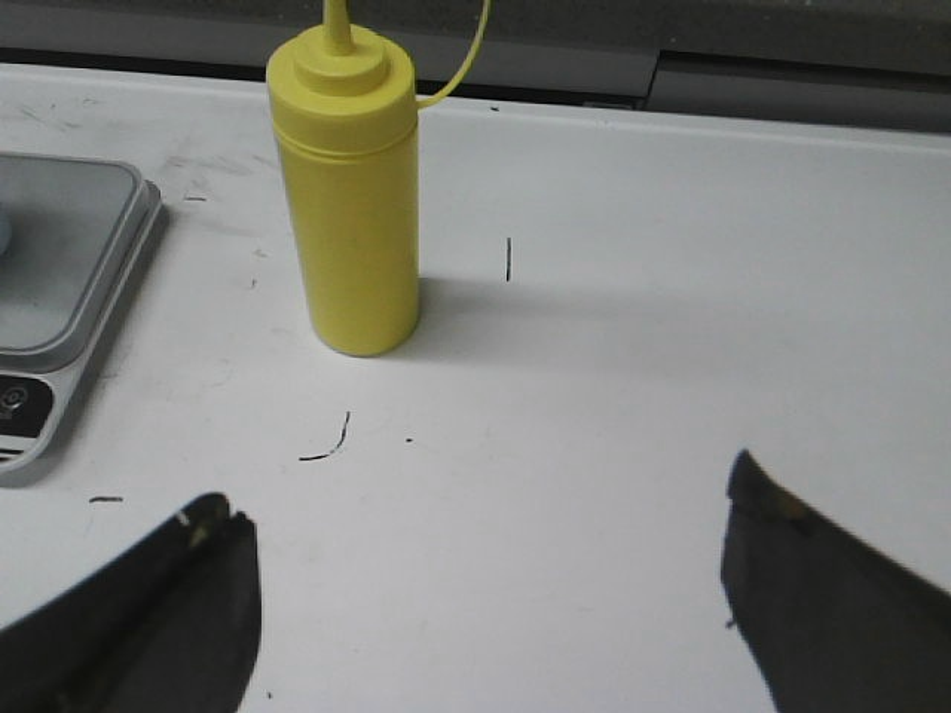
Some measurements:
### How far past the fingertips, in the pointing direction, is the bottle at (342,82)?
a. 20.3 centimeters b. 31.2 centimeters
a. 20.3 centimeters

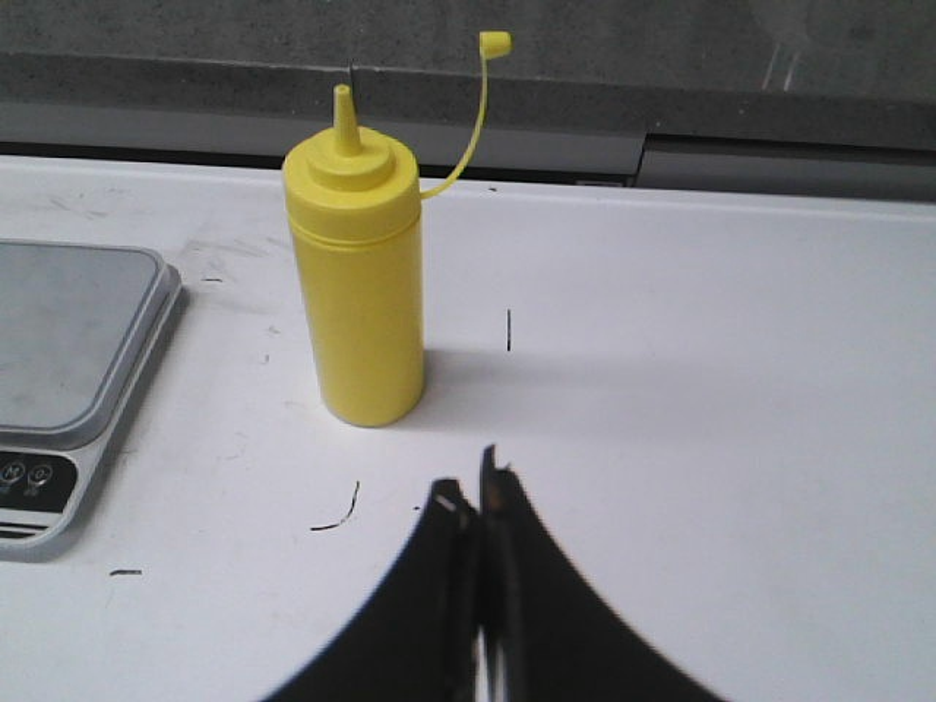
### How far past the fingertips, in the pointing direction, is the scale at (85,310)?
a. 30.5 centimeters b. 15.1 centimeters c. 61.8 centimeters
a. 30.5 centimeters

